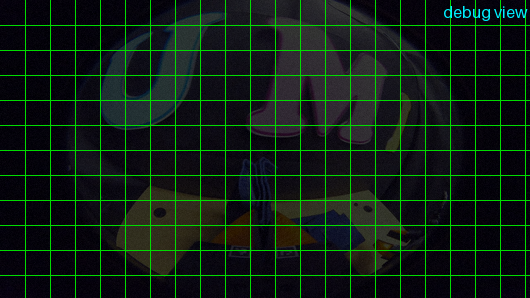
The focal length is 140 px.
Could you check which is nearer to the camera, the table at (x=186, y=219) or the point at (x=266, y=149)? the point at (x=266, y=149)
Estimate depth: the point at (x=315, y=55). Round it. ~16 cm
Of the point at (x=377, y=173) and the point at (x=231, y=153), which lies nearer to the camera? the point at (x=231, y=153)
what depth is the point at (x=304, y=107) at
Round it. ~23 cm
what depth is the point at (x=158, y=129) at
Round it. ~22 cm
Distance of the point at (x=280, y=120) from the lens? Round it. ~24 cm
